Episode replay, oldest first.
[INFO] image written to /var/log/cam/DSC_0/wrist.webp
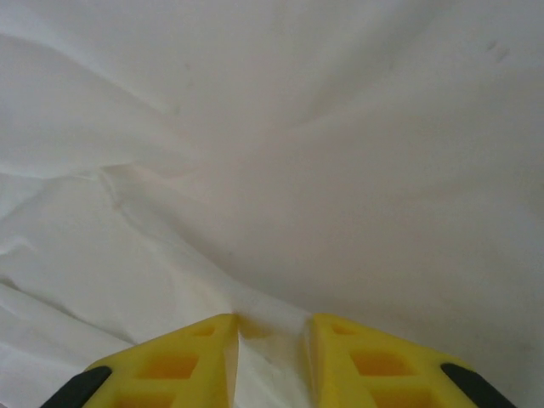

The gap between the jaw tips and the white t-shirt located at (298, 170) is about 5.3 centimeters.
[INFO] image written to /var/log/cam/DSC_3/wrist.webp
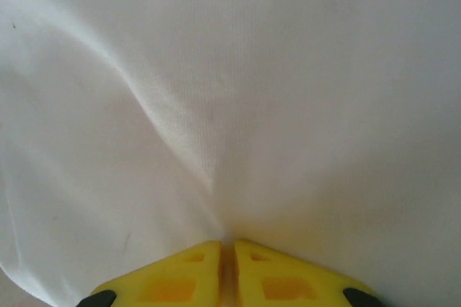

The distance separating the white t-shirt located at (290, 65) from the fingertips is 5.8 centimeters.
